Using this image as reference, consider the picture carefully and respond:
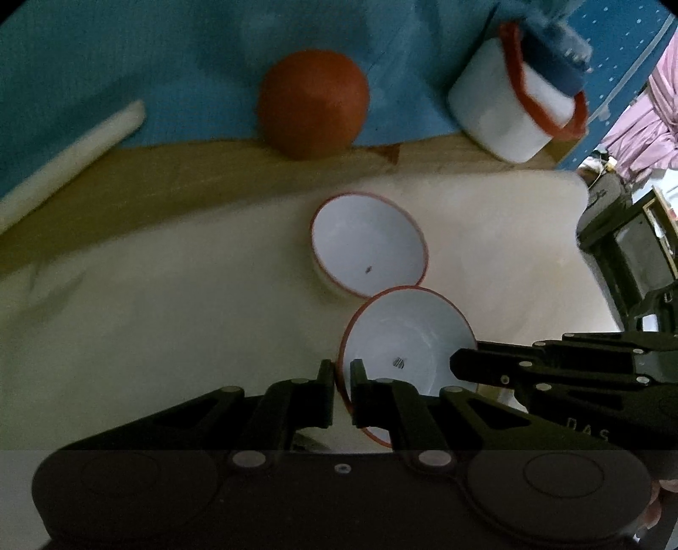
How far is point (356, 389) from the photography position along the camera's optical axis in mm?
104

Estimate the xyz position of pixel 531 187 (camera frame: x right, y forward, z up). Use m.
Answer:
(0.218, 0.302, 0.112)

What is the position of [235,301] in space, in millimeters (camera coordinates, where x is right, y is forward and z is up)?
(-74, 206, -13)

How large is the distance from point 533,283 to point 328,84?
281mm

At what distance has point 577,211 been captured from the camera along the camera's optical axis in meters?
0.32

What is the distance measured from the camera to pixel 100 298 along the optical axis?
17.2cm

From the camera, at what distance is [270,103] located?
0.16 m

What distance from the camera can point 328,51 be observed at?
0.15 m

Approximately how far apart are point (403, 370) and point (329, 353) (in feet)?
0.18

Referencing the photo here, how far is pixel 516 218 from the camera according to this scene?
319 millimetres

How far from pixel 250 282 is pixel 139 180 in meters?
0.10

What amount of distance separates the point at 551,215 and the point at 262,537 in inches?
16.53

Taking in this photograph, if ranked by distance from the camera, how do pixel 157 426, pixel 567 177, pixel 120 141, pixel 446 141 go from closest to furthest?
1. pixel 157 426
2. pixel 120 141
3. pixel 446 141
4. pixel 567 177

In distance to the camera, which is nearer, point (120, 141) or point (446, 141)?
point (120, 141)

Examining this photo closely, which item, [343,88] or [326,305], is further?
[326,305]

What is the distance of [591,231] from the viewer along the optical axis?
163.0cm

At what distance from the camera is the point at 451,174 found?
0.28 meters

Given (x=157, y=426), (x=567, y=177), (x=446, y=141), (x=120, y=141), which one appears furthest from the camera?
(x=567, y=177)

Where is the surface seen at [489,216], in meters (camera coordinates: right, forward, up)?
(0.159, 0.309, 0.073)

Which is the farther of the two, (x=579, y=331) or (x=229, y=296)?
(x=579, y=331)

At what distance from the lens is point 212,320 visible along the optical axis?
0.640 ft

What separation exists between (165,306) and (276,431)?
0.526ft

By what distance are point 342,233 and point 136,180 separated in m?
0.16
